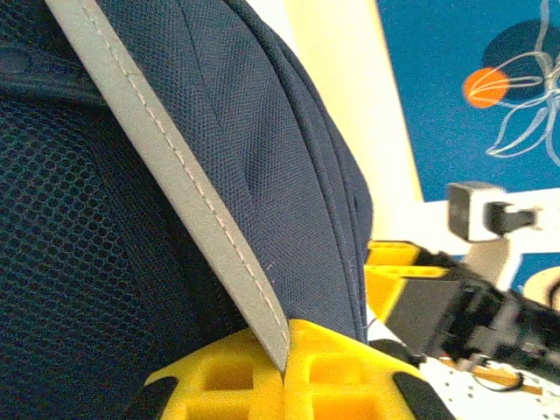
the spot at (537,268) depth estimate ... 632mm
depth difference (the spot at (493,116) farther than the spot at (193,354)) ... 487mm
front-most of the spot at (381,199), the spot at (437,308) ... the spot at (437,308)
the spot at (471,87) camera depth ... 556mm
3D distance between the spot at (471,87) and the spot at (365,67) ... 180mm
